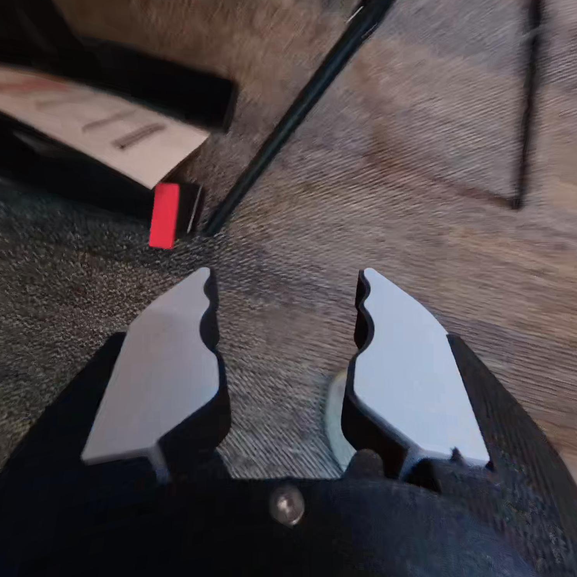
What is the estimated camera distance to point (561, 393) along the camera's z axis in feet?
1.704

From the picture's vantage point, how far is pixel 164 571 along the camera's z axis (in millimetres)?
42

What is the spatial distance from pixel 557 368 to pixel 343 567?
66.1 centimetres

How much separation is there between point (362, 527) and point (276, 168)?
51.8cm

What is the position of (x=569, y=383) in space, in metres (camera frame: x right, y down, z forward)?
(0.473, 0.159, 0.522)

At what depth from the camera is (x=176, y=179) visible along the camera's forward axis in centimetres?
48.9

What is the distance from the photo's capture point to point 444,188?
0.535 metres

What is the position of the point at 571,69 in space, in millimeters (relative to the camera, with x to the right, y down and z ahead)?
(525, -406, 582)

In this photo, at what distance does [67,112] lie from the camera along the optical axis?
1.274 feet

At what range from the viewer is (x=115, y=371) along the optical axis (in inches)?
3.06

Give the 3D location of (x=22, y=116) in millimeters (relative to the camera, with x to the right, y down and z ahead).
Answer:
(-292, -188, 343)

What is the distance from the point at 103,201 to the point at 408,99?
525 mm

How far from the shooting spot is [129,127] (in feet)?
1.386

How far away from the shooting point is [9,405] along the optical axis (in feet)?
1.427

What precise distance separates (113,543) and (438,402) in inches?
2.60

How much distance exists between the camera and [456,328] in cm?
51.2

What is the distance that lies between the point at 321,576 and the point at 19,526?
0.049m

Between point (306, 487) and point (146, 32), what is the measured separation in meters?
0.683
